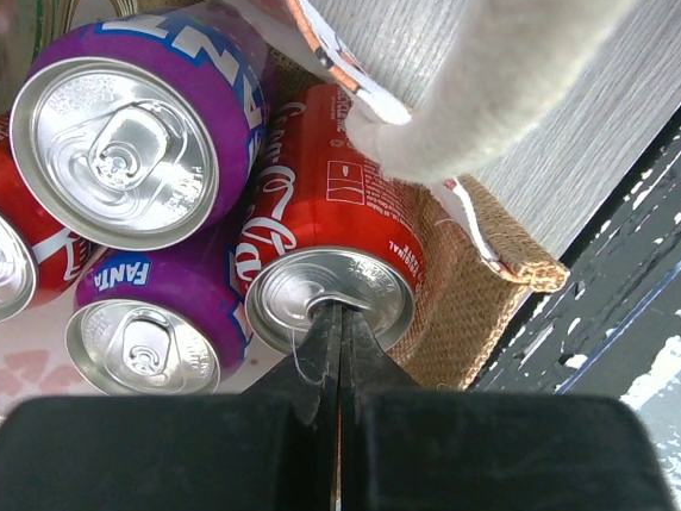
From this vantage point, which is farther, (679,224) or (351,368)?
(679,224)

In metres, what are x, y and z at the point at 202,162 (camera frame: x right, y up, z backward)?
(-0.038, 0.026, -0.130)

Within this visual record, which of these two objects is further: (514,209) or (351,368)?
(514,209)

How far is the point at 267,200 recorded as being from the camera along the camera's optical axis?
0.149 meters

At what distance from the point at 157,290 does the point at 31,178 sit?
47 millimetres

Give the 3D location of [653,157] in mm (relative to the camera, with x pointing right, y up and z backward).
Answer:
(168, 53, -247)

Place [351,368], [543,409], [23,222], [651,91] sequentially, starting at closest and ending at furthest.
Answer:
[543,409]
[351,368]
[23,222]
[651,91]

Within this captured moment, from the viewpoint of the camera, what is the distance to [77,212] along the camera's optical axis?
0.458 feet

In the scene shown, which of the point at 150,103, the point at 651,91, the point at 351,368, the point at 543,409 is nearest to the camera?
the point at 543,409

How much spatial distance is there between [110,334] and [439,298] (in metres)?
0.106

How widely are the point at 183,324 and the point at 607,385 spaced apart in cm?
31.2

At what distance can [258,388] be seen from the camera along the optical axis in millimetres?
83

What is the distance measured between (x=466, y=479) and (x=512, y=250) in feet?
0.291

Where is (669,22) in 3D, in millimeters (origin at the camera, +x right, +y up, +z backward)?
(153, 108, -214)

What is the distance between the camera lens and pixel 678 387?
0.330 m

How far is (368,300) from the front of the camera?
0.137 metres

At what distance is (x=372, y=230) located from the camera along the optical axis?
0.441 ft

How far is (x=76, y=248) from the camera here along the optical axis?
15.9cm

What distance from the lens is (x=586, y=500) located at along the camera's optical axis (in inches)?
1.16

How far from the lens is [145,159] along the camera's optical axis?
12.8cm

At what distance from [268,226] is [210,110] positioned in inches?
1.42

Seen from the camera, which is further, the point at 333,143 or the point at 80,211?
the point at 333,143
